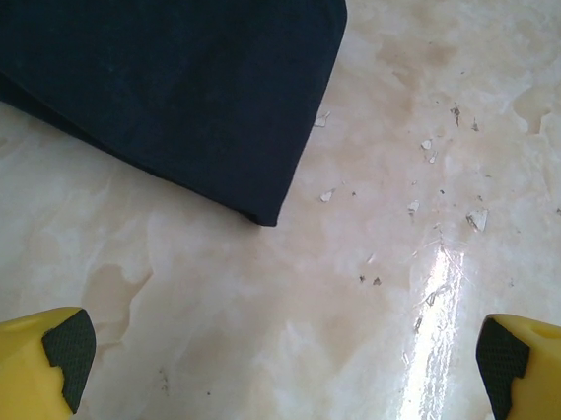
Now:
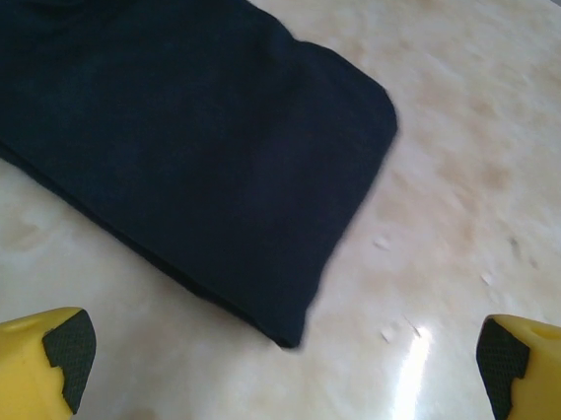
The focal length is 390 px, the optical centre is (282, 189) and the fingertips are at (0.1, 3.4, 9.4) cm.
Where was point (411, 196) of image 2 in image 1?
[348, 79]
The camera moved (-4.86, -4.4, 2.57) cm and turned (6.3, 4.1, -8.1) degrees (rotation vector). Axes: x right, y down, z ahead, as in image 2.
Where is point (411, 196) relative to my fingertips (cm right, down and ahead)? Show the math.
Match in image 1: (348, 79)
Lens distortion: small
Corrected for the turn = (348, 79) rotated by (-6.3, -4.1, 8.1) degrees = (330, 133)
Shift in x = 330 - 411 = -81 px
Pixels from centre = 330 - 282 = 48 px
Depth = (focal length × move right - pixels from centre × move ahead) / shift = (390 × (-4.86) - 48 × 2.57) / (-81) = (-1895.4 - 123.36) / (-81) = -2018.76 / (-81) = 24.9 cm
Right of the camera = (x - centre x) × depth / focal length = (411 - 282) × 24.9 / 390 = 8.2 cm
Down from the camera = (y - centre y) × depth / focal length = (196 - 189) × 24.9 / 390 = 0.4 cm
Offset = (right, down, depth) - fingertips = (8.2, 0.4, 24.9) - (0.1, 3.4, 9.4) = (8.1, -3.0, 15.5) cm
Would the fingertips close on that exact spot? no
